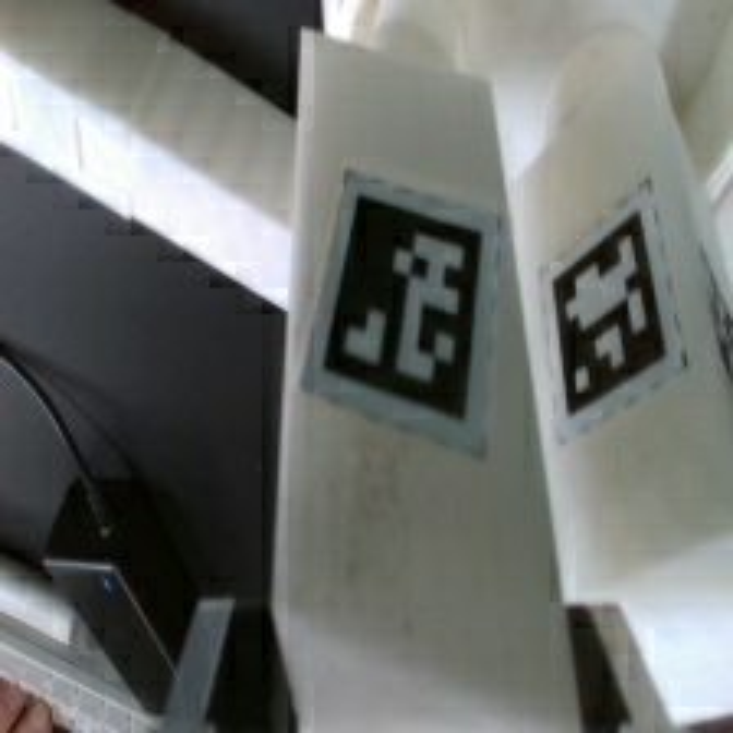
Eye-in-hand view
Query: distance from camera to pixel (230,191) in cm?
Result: 15.5 cm
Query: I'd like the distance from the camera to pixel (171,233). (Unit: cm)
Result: 16.5 cm
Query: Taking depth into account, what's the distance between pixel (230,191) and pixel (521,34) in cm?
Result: 8.6 cm
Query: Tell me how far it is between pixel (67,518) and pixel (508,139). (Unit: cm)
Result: 27.2 cm
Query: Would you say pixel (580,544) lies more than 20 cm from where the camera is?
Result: no
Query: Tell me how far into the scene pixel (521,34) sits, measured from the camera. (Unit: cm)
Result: 13.8 cm
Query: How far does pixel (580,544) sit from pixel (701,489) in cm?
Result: 2.2 cm
